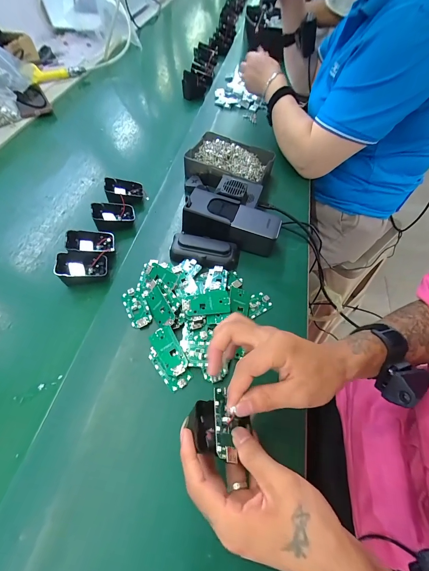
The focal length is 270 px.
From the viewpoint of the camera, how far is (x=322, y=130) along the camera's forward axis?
51.7cm

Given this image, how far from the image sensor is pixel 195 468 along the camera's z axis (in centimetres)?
21.5

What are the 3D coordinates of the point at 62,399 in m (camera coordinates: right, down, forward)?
(-0.182, 0.136, 0.321)

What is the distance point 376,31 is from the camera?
42.7 cm

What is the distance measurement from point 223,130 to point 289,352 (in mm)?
680

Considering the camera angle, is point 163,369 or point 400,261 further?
point 400,261

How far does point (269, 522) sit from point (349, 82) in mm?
641

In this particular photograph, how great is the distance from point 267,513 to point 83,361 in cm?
26.8

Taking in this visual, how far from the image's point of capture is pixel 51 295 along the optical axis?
1.341 feet

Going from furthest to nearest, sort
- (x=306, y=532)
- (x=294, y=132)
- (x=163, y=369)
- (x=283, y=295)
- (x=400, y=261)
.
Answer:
(x=400, y=261) → (x=294, y=132) → (x=283, y=295) → (x=163, y=369) → (x=306, y=532)

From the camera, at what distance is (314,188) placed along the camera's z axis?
2.132 feet

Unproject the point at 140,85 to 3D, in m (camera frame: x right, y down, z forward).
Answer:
(-0.276, -0.750, 1.002)

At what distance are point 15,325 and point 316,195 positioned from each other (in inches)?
26.17

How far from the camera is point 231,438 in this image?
0.24m

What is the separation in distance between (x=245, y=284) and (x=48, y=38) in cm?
130.2

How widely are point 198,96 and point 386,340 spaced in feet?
2.64

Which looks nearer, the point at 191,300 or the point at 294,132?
the point at 191,300

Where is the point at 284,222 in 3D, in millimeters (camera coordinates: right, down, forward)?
(129, -116, 495)

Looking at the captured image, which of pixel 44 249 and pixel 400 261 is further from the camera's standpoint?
pixel 400 261

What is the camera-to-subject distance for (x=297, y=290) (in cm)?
42.0

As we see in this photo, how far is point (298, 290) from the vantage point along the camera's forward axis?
0.42 metres

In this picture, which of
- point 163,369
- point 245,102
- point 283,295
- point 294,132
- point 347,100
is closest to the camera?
point 163,369

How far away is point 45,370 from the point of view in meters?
0.34
